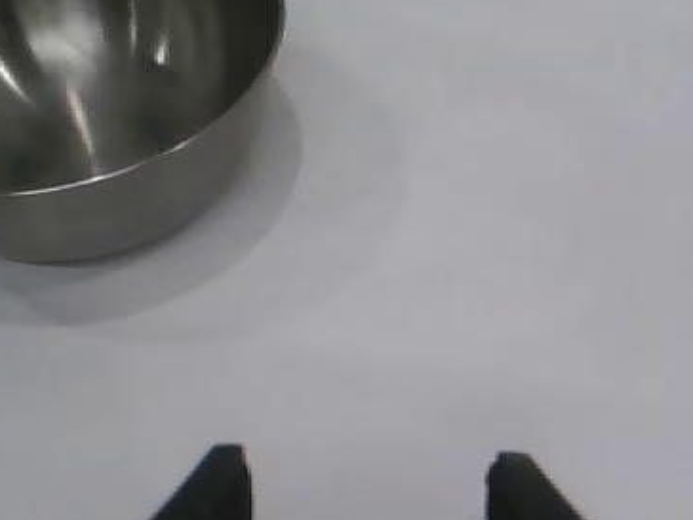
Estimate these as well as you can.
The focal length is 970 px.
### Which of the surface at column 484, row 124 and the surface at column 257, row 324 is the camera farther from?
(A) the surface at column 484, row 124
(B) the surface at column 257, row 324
(A) the surface at column 484, row 124

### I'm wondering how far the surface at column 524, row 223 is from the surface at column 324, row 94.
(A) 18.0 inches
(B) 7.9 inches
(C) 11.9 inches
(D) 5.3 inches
(D) 5.3 inches

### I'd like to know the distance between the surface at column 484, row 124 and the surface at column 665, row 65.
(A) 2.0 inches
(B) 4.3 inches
(B) 4.3 inches

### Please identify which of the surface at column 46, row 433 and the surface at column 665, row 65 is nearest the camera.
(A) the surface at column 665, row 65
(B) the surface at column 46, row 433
(B) the surface at column 46, row 433

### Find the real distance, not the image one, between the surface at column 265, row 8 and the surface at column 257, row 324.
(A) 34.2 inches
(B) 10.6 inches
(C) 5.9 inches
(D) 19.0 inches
(C) 5.9 inches

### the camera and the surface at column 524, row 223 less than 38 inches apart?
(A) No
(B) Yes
(B) Yes

